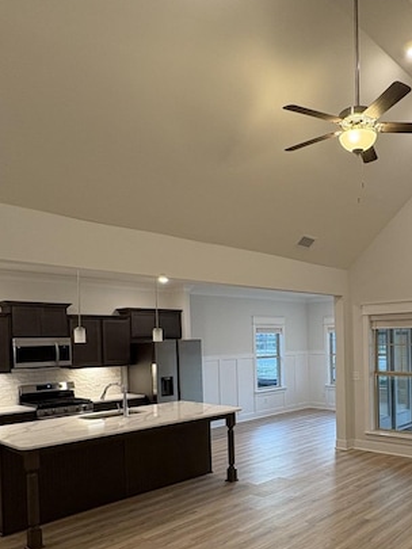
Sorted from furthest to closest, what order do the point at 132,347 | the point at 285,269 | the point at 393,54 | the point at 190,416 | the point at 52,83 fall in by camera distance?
the point at 132,347 > the point at 285,269 > the point at 190,416 > the point at 393,54 > the point at 52,83

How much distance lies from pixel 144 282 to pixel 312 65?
4.95m

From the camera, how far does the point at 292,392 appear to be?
10.9 meters

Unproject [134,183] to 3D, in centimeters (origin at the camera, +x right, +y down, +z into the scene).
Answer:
(-56, -73, 451)

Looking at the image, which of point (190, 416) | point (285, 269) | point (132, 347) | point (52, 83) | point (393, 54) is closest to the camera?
point (52, 83)

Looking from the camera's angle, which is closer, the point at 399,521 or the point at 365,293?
the point at 399,521

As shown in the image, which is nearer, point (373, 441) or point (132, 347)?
point (373, 441)

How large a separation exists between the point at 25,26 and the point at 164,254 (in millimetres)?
2379

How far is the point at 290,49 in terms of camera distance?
3.88 metres

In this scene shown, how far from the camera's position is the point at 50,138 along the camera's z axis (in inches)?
154

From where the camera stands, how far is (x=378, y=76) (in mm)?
4503

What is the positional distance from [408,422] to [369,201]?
3.44m

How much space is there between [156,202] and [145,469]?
3.00 m

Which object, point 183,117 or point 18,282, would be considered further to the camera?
point 18,282

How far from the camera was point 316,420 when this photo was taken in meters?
9.31

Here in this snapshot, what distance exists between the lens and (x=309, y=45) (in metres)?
3.90

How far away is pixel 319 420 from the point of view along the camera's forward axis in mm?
9287

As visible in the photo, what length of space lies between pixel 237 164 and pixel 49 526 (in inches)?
153

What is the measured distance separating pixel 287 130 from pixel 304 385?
315 inches

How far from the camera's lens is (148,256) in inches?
200

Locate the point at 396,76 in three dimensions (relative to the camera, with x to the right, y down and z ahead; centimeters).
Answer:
(184, -183, 460)

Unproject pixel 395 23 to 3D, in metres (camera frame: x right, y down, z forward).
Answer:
(1.50, -1.90, 3.83)

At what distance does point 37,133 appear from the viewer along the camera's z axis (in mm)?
3841
